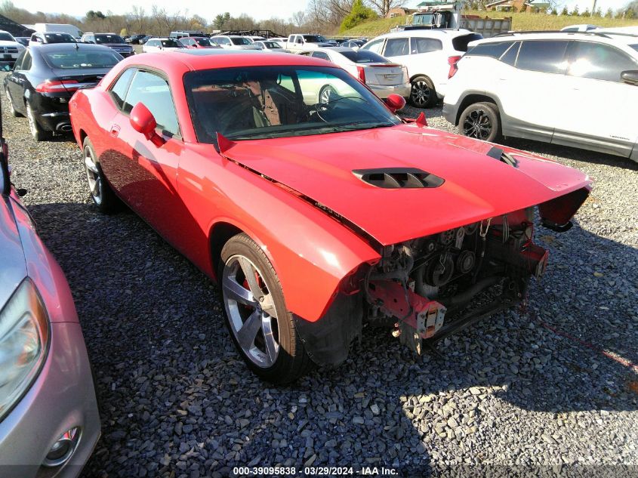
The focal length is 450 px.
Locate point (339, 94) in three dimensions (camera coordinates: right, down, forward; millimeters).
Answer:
(159, -1131, 3496)

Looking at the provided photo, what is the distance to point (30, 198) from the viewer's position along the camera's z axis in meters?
5.13

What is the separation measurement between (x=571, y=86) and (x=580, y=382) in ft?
17.9

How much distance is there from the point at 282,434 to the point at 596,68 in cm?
682

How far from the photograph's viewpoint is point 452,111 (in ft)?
26.1

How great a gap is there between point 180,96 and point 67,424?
208cm

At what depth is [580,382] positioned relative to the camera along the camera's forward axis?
8.32ft

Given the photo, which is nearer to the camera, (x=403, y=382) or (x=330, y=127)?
(x=403, y=382)

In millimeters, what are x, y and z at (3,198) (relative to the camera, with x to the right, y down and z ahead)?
(-1562, -202, 2219)

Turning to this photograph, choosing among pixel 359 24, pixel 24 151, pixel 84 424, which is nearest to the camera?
pixel 84 424

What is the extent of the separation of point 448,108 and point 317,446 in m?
7.14

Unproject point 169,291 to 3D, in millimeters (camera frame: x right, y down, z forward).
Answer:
(-1115, 389, 3344)

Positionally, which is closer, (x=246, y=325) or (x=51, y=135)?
(x=246, y=325)

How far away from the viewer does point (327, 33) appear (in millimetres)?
58344

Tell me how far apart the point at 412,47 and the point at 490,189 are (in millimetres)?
10564

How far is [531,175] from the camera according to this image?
2504mm

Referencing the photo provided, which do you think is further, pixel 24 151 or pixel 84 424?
pixel 24 151

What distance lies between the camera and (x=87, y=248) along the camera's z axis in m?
3.97

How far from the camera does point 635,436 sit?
2213mm

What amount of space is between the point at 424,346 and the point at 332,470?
2.65 feet

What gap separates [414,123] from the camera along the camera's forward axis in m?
3.63

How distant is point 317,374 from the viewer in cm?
254

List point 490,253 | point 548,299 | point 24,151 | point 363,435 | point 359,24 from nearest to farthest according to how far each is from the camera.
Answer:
1. point 363,435
2. point 490,253
3. point 548,299
4. point 24,151
5. point 359,24
